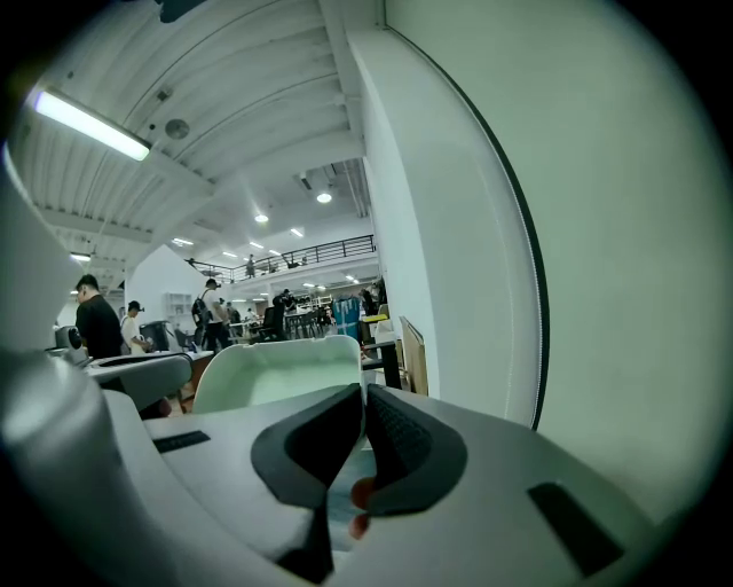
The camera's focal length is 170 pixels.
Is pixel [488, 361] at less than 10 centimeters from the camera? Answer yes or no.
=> no
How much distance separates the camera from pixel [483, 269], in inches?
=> 11 inches
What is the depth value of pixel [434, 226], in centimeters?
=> 29 centimeters
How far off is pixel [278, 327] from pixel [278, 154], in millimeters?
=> 2457 millimeters
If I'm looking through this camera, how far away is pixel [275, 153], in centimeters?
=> 151 centimeters
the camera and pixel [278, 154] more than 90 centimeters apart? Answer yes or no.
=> yes
